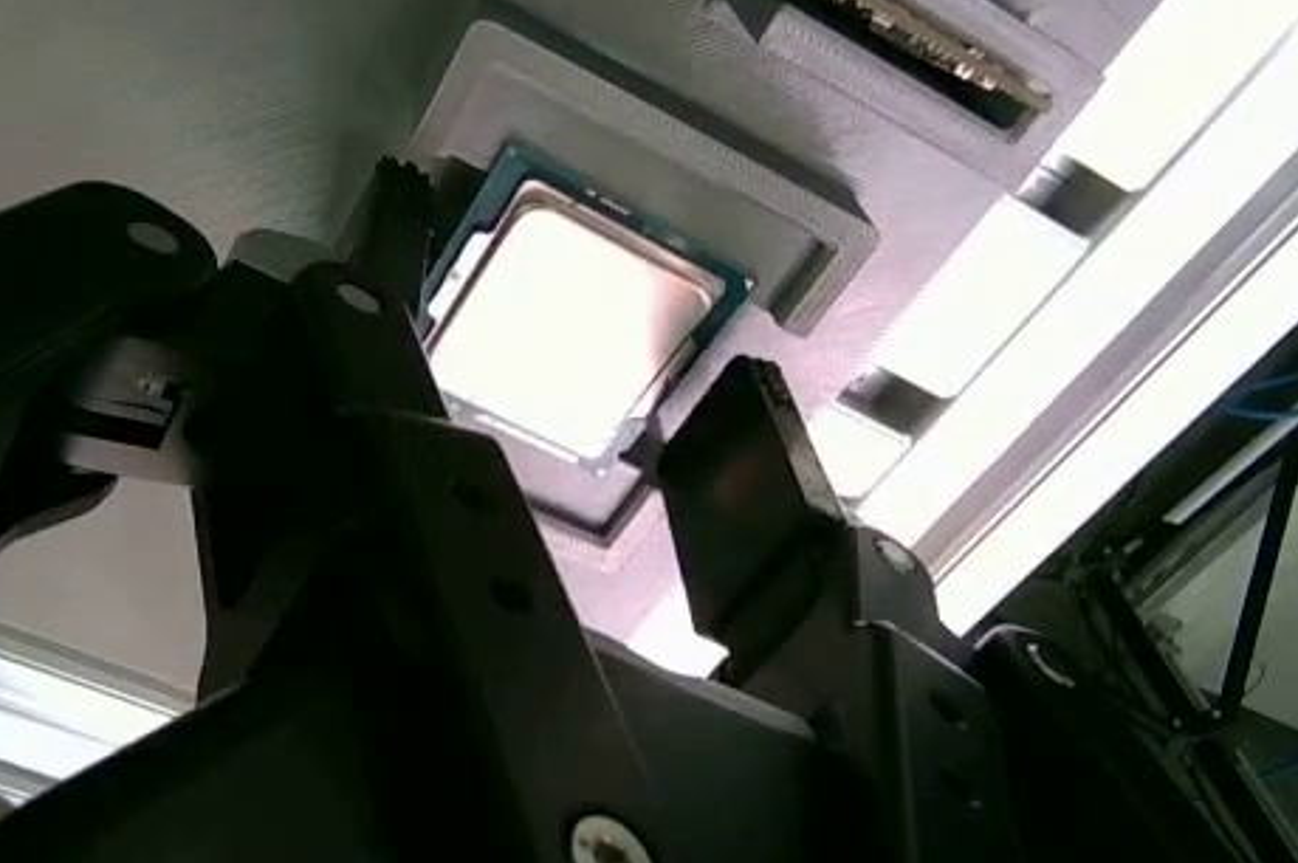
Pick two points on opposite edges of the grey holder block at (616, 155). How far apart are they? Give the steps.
Physical size ~ 5.8 cm
Endpoints: (443, 76), (859, 266)
Size in pixels = sqrt((859 - 443)**2 + (266 - 76)**2) = 457 px
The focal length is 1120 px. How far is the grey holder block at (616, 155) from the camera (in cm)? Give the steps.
Depth = focal length * physical size / size in pixels = 1120 * 5.8 / 457 = 14.2 cm
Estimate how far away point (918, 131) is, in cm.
12.2
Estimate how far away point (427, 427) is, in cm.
9.3
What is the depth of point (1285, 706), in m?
1.262
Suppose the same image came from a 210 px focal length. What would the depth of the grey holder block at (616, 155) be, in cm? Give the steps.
Depth = focal length * physical size / size in pixels = 210 * 5.8 / 457 = 2.7 cm
